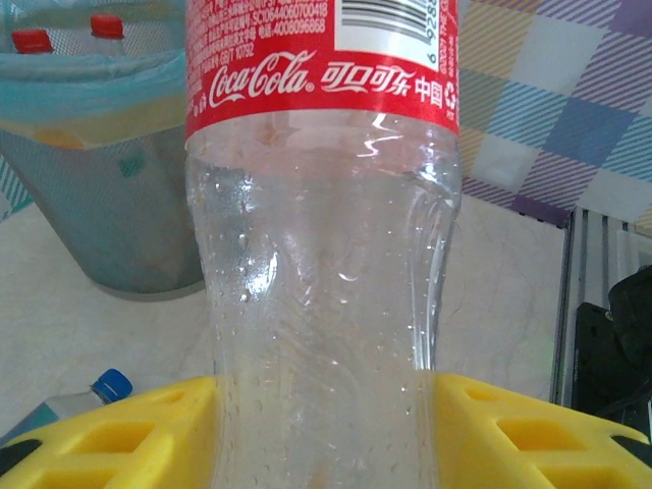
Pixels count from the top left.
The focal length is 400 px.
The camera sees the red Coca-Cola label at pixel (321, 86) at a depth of 6.9 cm.
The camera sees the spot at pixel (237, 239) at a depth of 8.0 cm.
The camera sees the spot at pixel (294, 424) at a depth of 7.6 cm.
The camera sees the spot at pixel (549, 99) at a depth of 57.5 cm.
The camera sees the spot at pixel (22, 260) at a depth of 49.6 cm.
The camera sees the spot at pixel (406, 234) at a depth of 8.1 cm.
